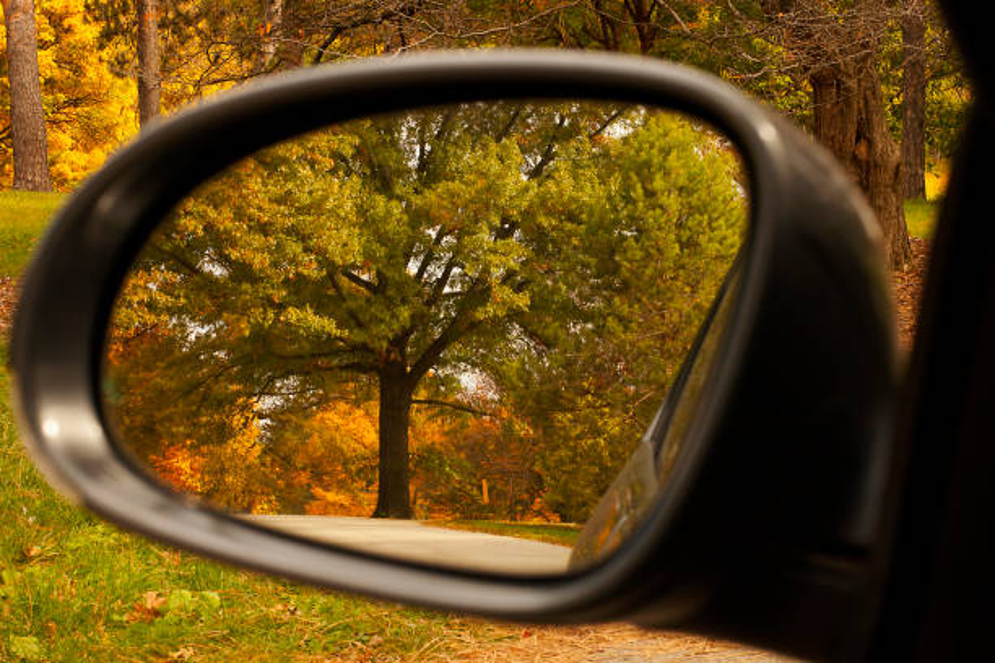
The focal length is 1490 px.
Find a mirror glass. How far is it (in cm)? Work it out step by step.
Pixel: (433, 329)
Edges: (106, 407), (735, 255)
Apparent size = sqrt((735 - 106)^2 + (407 - 255)^2) = 647 px
Actual size ≈ 18.1 cm
Distance = focal length * actual size / apparent size = 1490 * 18.1 / 647 = 41.7 cm
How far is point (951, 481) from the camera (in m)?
0.266
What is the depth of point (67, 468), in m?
0.332
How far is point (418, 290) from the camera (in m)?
0.420
